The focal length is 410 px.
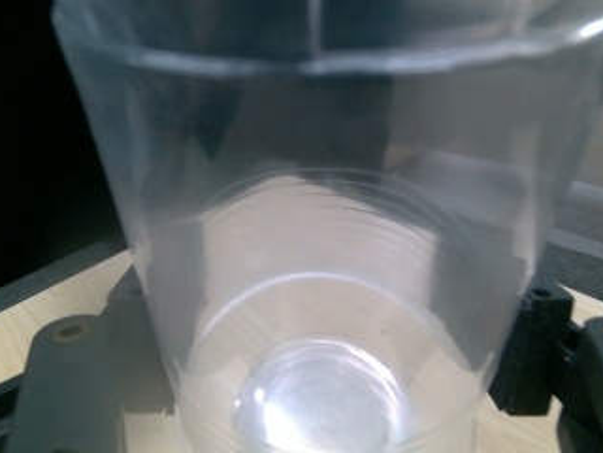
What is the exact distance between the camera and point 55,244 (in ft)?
2.171

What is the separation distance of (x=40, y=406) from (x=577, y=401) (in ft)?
0.268

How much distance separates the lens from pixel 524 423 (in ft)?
0.945

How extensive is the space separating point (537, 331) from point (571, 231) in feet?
5.514

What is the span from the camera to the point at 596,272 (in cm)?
136.9

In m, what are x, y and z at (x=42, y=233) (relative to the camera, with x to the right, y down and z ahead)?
(-0.428, 0.011, 0.651)

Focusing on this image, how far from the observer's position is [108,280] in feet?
1.469

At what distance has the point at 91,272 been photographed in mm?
461

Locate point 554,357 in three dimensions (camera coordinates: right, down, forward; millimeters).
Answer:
(46, 24, 76)

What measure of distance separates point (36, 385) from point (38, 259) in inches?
28.26

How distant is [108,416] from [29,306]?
18.04 inches

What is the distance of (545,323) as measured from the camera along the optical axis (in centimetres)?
7.6

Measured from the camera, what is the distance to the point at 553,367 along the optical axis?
76mm

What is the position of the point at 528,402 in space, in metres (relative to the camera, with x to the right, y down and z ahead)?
(0.043, 0.034, 0.080)

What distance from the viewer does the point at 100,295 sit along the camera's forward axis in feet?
1.396

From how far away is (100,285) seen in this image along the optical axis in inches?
17.32
